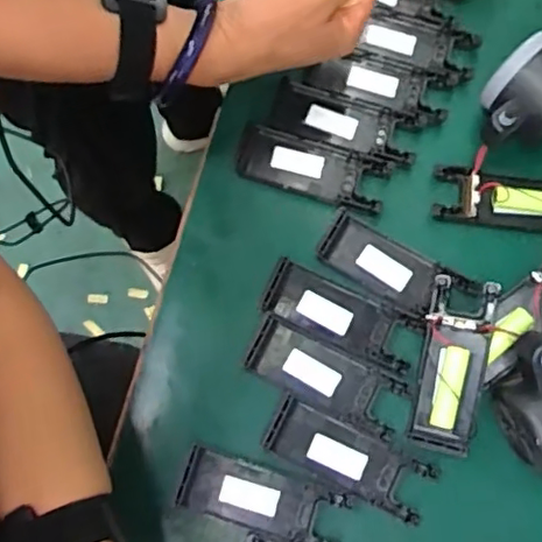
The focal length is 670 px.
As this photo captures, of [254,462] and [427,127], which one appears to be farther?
[427,127]

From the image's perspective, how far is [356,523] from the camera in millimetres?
399

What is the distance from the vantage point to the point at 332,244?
44.3cm

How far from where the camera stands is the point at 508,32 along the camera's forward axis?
0.504 m

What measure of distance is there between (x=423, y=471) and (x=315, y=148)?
22.5 centimetres

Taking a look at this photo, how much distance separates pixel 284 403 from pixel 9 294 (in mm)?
177

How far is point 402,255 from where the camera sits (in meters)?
0.446

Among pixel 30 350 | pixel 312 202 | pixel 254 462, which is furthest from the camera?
pixel 312 202

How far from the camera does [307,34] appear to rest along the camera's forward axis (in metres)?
0.393

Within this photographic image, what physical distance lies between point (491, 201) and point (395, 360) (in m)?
0.129

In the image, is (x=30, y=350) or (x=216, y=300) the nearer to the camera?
(x=30, y=350)

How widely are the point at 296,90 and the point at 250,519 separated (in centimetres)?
28.9

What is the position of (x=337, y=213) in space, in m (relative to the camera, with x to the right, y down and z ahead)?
(0.044, -0.038, 0.449)

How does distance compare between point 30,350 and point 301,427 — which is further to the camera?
point 301,427

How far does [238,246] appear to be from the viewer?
0.442 m

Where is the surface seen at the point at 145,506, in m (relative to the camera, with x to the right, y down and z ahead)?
(-0.074, 0.139, 0.387)

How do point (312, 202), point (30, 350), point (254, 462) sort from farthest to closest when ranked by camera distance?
point (312, 202)
point (254, 462)
point (30, 350)

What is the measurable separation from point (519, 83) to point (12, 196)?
3.627ft

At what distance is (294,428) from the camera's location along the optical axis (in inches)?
16.21

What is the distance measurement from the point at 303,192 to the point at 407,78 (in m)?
0.116

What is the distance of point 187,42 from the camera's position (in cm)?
39.0

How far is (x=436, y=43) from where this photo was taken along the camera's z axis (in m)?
0.493

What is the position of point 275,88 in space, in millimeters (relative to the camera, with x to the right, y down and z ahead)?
(3, -128, 472)
